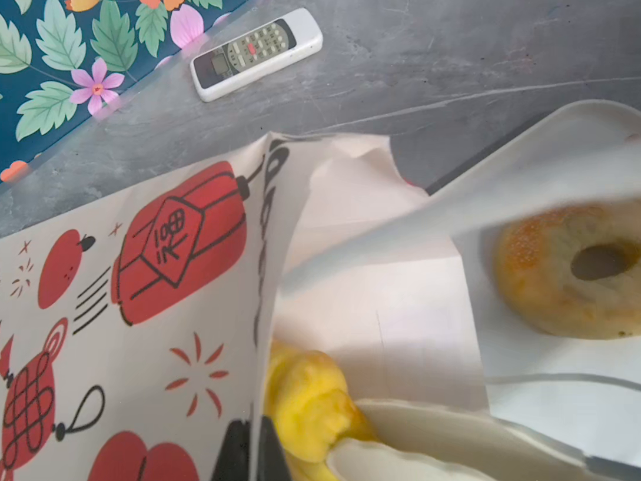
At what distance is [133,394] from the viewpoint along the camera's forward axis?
0.119m

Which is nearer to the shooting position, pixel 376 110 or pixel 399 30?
pixel 376 110

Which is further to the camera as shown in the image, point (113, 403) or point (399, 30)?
point (399, 30)

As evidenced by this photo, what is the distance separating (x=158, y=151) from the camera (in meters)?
0.365

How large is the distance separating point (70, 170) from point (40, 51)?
11.2 centimetres

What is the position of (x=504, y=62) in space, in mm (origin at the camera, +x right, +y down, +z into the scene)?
(153, -144, 362)

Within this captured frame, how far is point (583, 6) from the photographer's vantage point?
37.4cm

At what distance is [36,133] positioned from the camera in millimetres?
386

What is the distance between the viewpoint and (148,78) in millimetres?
424

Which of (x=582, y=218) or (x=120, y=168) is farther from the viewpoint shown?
(x=120, y=168)

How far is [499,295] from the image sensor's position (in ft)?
0.939

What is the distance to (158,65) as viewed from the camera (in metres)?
0.431

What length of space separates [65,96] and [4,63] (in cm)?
6.4

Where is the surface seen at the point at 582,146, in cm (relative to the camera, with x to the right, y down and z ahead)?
(18.6, -6.5, 32.0)

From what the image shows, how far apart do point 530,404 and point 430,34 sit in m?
0.297

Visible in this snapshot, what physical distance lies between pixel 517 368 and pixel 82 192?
38.1cm

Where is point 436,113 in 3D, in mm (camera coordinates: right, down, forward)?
(94, -101, 349)

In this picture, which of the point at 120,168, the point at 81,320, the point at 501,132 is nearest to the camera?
the point at 81,320

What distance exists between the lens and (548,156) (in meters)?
0.319

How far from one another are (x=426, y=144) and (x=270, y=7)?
9.16 inches

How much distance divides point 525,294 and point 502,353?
39mm

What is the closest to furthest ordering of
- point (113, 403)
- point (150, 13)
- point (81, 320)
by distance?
point (113, 403) → point (81, 320) → point (150, 13)

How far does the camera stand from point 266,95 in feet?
1.235
